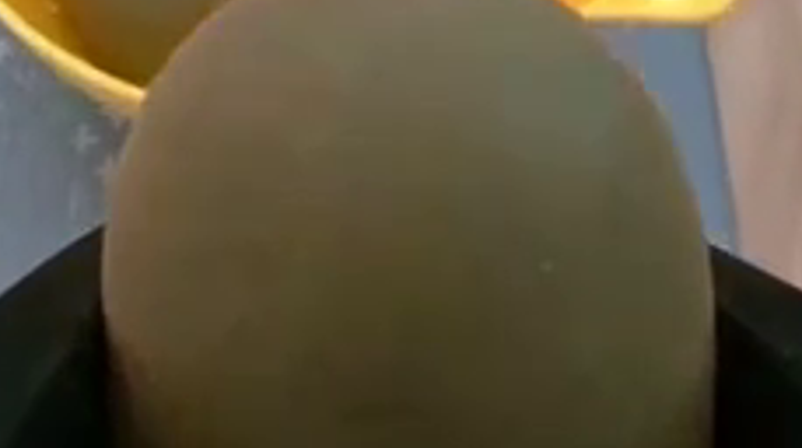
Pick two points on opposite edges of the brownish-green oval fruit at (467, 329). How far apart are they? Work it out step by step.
Physical span ~ 4.3 cm
Endpoints: (110, 329), (712, 329)
Span in the image = 712 - 110 = 602 px
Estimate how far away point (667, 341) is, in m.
0.077
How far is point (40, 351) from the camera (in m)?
0.077
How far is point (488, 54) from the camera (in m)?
0.078
